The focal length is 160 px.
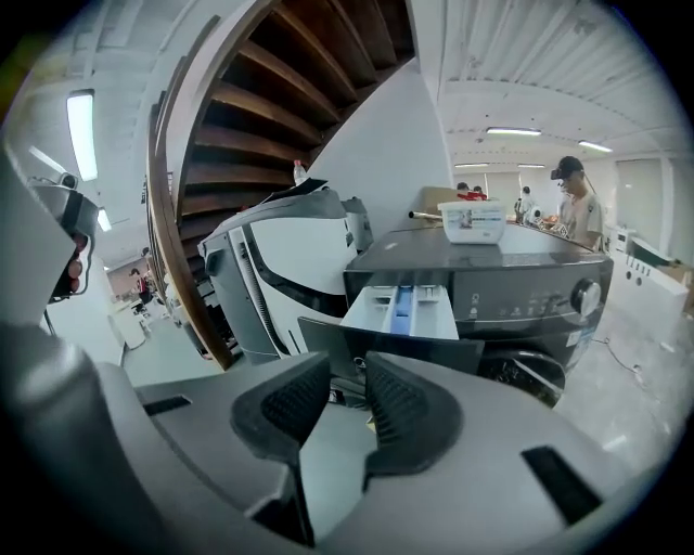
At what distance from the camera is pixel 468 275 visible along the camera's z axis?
8.56 inches

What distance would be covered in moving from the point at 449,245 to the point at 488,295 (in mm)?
173

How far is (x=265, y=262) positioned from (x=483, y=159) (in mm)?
5457

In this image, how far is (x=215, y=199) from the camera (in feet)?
3.462

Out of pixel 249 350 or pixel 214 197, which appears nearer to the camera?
pixel 249 350

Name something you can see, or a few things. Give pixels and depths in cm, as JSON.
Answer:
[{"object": "drawer", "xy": [401, 308], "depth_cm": 26.5}]

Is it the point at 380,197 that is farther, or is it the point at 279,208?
the point at 380,197

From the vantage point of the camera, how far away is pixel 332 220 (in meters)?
0.574

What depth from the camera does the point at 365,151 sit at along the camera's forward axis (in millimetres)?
1349

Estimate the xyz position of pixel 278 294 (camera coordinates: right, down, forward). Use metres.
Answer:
(-0.249, 0.074, 0.552)

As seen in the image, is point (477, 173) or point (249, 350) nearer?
point (249, 350)

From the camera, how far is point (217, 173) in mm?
884

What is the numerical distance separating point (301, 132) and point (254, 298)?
4.622ft

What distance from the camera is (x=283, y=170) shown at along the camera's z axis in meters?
1.485

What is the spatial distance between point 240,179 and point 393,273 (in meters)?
1.449

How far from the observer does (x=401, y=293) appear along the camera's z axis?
29.1 cm

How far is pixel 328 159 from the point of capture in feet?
4.864

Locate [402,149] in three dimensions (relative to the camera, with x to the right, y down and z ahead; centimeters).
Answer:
(50.3, -115.1, 125.0)
